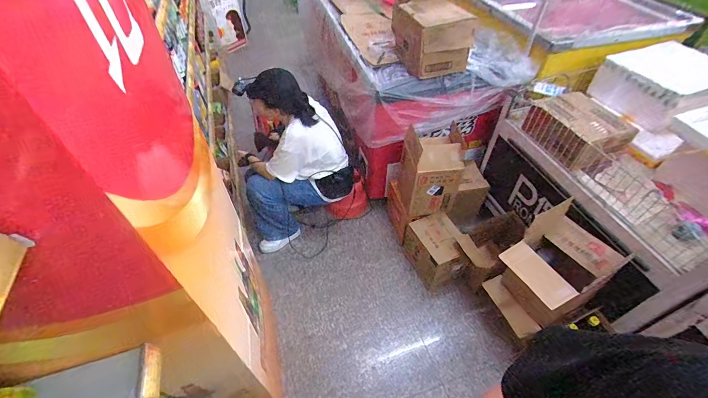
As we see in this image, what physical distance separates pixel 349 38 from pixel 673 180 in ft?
5.464

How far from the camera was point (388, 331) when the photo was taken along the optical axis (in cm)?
156.3

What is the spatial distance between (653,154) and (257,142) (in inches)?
78.58

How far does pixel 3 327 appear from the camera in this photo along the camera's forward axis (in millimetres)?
489

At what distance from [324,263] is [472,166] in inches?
39.19

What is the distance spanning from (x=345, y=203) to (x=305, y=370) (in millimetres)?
809

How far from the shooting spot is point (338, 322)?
5.162 ft

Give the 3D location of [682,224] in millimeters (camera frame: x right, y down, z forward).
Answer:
(1181, 91, 1191)

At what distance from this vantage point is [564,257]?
1.284 m

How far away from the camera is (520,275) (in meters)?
1.236

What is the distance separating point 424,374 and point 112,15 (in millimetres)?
1553

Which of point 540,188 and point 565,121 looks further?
point 540,188

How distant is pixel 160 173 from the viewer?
1.076m

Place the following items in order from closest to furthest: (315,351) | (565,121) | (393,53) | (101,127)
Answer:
(101,127) < (565,121) < (315,351) < (393,53)

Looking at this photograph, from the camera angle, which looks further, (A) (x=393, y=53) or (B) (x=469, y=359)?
(A) (x=393, y=53)

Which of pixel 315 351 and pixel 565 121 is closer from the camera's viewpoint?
pixel 565 121

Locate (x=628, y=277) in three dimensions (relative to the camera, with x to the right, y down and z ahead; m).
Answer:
(0.975, 0.280, 1.176)

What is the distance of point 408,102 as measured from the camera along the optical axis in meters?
1.592

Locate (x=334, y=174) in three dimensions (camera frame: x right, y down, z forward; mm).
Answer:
(-98, -124, 1655)

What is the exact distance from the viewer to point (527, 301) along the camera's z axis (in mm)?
1404

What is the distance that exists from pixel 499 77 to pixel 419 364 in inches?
54.87

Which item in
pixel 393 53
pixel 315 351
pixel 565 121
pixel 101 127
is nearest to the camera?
pixel 101 127

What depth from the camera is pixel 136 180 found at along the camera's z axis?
3.426 feet
